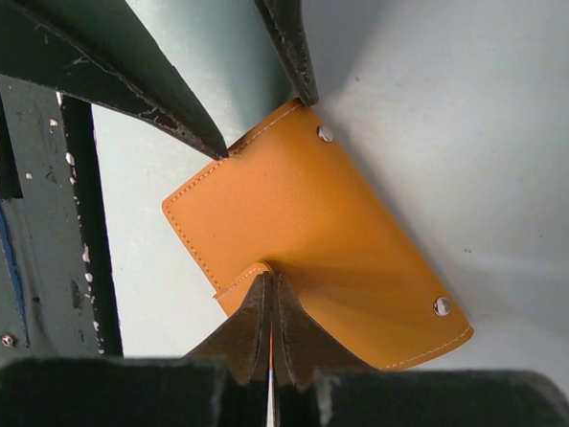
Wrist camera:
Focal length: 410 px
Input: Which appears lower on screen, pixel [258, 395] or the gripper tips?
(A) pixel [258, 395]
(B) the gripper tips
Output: A
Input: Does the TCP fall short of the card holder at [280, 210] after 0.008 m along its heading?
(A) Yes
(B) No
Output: A
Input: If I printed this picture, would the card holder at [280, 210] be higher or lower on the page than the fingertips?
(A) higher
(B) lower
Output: A
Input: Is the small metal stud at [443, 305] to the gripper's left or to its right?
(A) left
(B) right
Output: B
